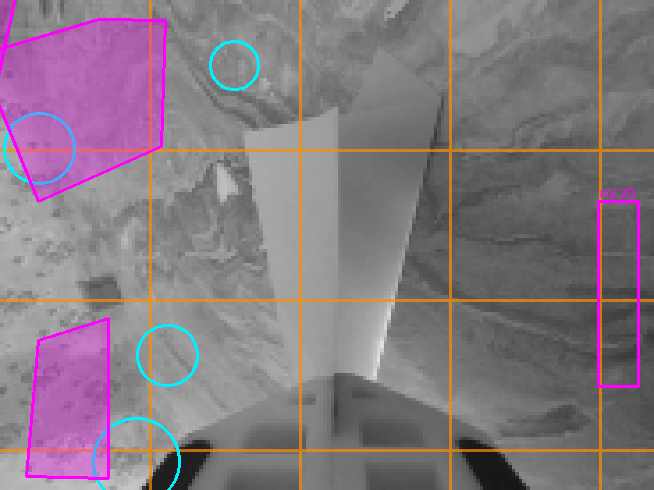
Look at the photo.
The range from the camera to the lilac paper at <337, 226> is 11.0 centimeters.
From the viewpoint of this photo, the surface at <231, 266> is 20.0 centimeters away.
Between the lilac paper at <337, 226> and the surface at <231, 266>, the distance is 10.5 centimeters.
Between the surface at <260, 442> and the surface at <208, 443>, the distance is 1.1 centimeters.
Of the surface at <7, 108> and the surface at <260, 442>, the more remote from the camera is the surface at <7, 108>.
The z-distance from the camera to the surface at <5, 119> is 60.7 centimeters.
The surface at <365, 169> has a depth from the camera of 10.5 centimeters.
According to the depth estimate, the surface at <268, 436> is 7.2 centimeters from the camera.
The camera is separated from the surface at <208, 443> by 6.4 centimeters.
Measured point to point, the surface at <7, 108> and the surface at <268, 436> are 76.4 centimeters apart.
